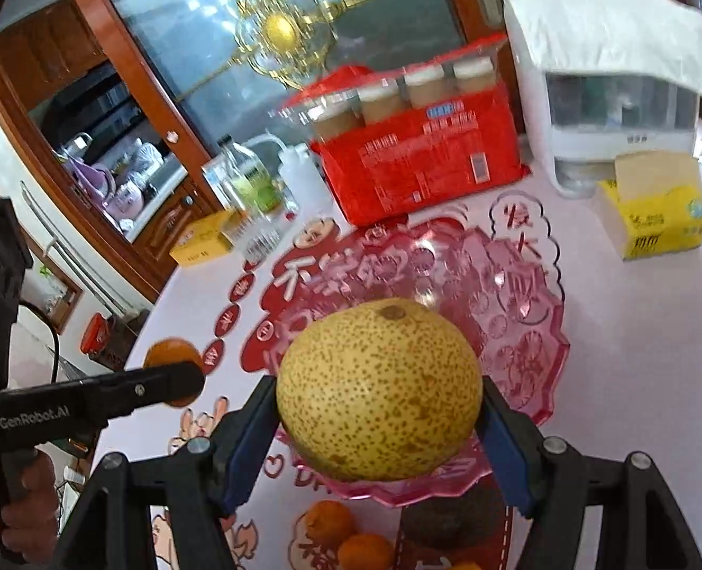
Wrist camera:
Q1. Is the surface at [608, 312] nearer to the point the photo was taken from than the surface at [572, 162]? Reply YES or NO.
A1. YES.

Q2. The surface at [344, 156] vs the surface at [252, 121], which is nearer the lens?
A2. The surface at [344, 156].

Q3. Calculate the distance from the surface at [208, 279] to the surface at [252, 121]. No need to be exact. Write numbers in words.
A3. Thirty-four centimetres.

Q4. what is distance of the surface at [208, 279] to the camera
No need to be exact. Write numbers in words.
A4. Sixty-one centimetres.

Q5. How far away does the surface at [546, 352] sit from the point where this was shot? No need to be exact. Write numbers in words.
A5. Twenty-one centimetres.

